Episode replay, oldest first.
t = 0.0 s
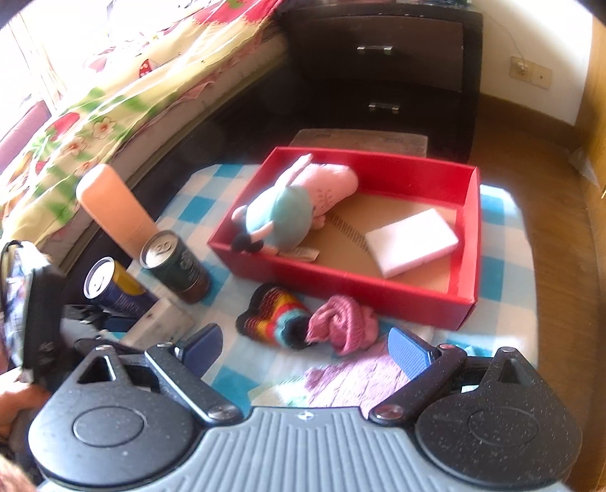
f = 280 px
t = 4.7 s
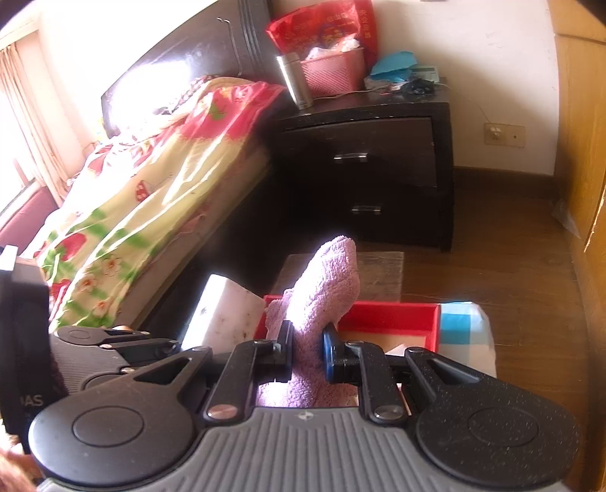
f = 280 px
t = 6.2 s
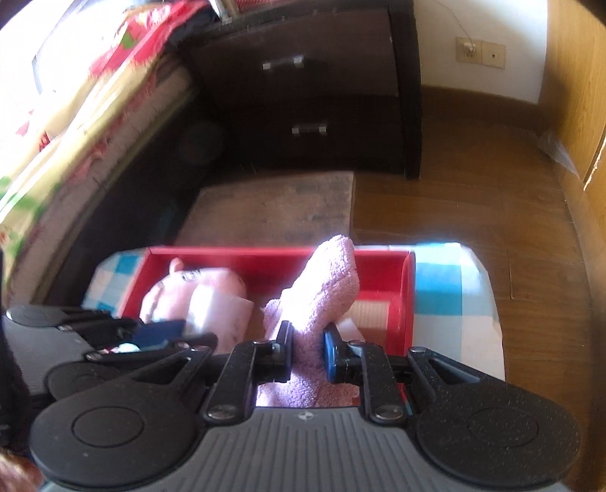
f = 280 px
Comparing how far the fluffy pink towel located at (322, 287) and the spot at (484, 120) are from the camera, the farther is the spot at (484, 120).
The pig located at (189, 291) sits 0.246 metres from the camera.
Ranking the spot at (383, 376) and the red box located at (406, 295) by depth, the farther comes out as the red box located at (406, 295).
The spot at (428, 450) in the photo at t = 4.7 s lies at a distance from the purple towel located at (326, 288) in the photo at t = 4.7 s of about 0.091 metres.
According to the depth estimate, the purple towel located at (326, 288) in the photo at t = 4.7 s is 0.128 metres from the camera.
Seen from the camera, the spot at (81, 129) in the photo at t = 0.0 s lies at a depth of 0.355 metres.
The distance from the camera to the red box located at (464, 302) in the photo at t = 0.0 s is 0.202 metres.
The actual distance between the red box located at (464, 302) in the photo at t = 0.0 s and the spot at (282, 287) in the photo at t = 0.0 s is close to 0.181 metres.
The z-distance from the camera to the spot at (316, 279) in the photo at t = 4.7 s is 0.131 metres.
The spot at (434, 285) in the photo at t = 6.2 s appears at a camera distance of 0.250 metres.
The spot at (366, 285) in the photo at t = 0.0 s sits 0.238 metres from the camera.
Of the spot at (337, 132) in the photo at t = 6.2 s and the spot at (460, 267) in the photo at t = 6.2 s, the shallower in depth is the spot at (460, 267) in the photo at t = 6.2 s.
